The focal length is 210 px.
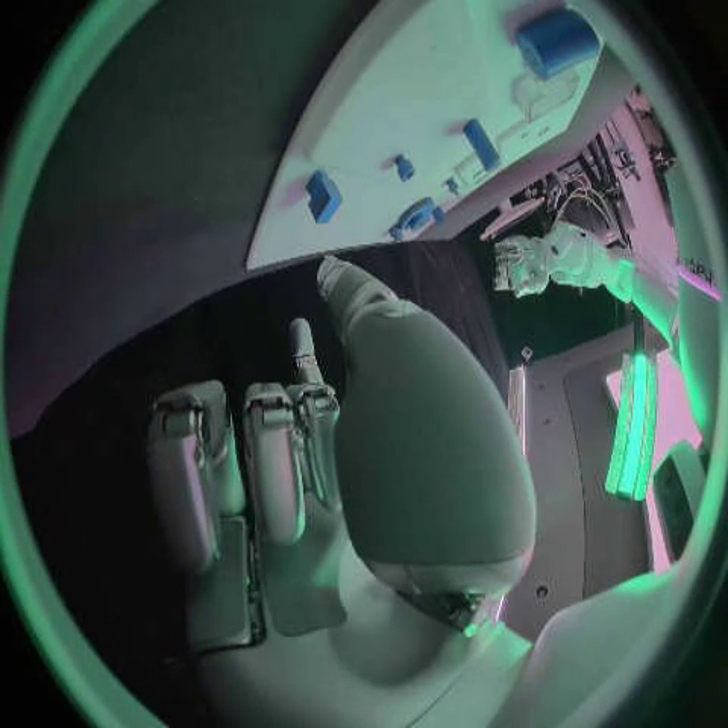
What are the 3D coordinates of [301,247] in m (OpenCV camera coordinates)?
(-0.063, -0.102, 0.206)

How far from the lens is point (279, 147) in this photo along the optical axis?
0.09m

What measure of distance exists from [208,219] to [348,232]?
172 millimetres

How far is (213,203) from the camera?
3.69 inches

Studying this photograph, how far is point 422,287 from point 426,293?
0.04 metres

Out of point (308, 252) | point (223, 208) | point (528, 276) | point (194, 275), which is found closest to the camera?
point (223, 208)

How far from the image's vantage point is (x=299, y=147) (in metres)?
0.09

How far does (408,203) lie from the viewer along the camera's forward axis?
0.25 meters

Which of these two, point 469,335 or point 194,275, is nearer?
point 194,275

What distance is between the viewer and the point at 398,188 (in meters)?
0.19

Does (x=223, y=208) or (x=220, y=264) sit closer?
(x=223, y=208)

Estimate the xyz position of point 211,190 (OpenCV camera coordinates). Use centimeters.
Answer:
(-8.6, -8.2, 8.5)

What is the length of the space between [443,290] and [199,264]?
1471 mm

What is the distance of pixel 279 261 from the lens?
205mm

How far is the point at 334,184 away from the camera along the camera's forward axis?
121mm

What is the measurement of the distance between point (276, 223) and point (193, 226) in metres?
0.07

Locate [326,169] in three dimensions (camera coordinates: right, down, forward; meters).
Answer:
(-0.022, -0.109, 0.117)

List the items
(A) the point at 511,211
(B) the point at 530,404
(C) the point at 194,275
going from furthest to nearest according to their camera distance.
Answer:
1. (B) the point at 530,404
2. (A) the point at 511,211
3. (C) the point at 194,275

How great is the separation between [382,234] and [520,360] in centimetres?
314.5

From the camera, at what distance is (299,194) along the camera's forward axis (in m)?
0.13

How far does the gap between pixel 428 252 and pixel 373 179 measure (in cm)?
135.0

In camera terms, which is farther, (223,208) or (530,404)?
(530,404)

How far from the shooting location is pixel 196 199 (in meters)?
0.08
